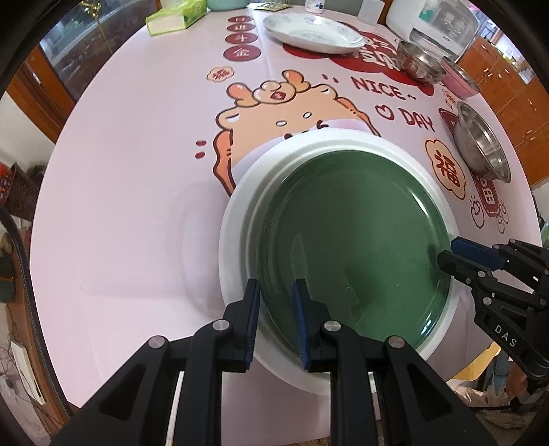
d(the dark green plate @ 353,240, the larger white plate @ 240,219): 0.082 m.
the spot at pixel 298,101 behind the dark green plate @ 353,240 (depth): 0.054 m.
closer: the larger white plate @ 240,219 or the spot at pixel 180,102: The larger white plate @ 240,219.
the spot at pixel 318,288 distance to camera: 0.135 m.
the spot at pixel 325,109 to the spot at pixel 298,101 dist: 0.031 m.
